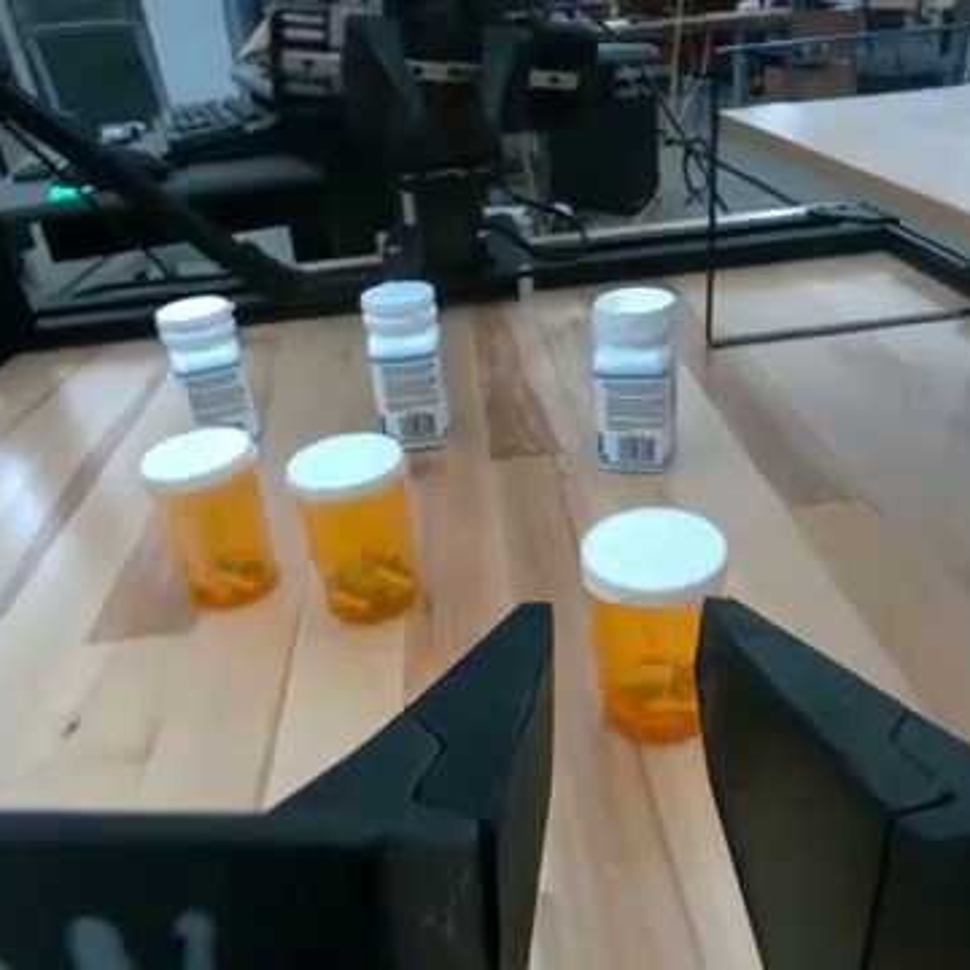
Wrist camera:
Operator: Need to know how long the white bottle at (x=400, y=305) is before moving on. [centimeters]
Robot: 9.2 centimeters
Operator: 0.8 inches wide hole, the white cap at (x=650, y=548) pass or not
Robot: No
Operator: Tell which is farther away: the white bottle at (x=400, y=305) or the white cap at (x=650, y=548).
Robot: The white bottle
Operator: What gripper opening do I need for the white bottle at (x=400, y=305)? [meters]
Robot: 0.039 meters
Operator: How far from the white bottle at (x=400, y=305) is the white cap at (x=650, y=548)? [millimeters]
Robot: 247 millimeters
